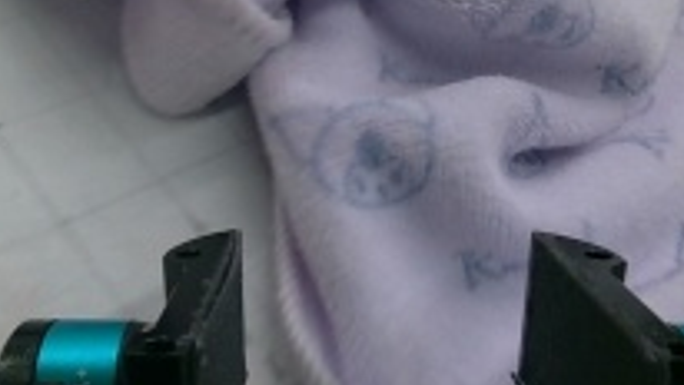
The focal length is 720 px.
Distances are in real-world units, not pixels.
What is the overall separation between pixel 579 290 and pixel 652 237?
0.233 feet

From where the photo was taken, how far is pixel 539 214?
130mm

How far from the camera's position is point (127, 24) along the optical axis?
0.143m

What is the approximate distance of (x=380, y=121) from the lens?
12.0 cm

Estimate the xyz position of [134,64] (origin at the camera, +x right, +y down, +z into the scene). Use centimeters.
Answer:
(-4.1, -2.5, 14.2)

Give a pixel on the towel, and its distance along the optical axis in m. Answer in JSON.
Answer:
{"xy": [609, 71], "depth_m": 0.166}

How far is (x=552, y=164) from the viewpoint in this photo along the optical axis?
155 millimetres

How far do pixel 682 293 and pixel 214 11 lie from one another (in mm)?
101

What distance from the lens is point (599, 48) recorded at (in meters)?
0.161

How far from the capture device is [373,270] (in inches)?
4.13

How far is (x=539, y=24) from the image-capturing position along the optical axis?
15.7 centimetres

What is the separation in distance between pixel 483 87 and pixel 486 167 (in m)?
0.027

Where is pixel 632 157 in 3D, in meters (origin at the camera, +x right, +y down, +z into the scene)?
(0.064, -0.007, 0.163)

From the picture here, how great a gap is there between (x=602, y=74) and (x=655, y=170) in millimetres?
25

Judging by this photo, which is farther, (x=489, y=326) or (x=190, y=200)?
(x=190, y=200)

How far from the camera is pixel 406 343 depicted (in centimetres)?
9.8

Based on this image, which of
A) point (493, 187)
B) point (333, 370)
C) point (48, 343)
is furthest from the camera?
point (493, 187)

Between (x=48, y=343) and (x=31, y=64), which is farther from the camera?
(x=31, y=64)
